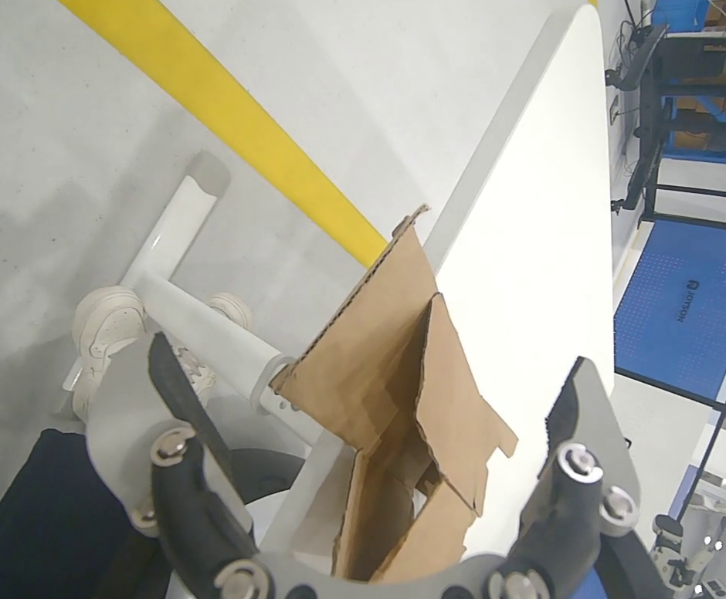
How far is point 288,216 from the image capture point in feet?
2.693

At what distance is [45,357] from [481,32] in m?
1.308

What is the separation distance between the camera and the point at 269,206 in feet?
2.576

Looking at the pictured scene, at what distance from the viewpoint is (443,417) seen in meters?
0.154

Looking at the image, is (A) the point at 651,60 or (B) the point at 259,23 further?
(A) the point at 651,60

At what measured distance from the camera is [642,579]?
0.205 ft

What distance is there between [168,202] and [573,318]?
641 millimetres

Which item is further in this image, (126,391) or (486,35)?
(486,35)

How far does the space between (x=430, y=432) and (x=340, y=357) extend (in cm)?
5.1

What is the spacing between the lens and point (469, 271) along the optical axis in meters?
0.188

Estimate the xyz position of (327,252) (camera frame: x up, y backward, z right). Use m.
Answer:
(0.113, -0.919, -0.086)

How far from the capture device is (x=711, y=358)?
2659 millimetres

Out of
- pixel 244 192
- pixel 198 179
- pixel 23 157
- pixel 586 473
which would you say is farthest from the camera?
pixel 244 192

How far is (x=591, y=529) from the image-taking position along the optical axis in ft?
0.209

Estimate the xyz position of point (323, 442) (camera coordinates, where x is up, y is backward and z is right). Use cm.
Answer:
(-6.6, -16.6, -1.9)

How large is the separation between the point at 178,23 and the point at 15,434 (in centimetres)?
68.1

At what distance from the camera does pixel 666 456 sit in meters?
2.535

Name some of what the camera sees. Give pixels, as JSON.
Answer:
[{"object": "carton", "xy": [415, 410]}]
